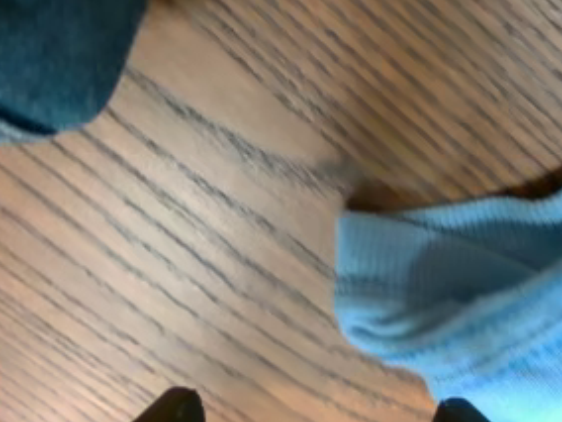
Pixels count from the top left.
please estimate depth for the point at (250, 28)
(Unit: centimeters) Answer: about 11.9 cm
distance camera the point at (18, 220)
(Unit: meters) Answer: about 0.147 m
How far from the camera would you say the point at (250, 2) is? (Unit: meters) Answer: about 0.116 m
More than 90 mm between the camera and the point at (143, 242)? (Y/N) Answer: Y
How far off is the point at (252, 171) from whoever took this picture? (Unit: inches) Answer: about 5.2 in
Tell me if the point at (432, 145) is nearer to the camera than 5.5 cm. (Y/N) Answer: N
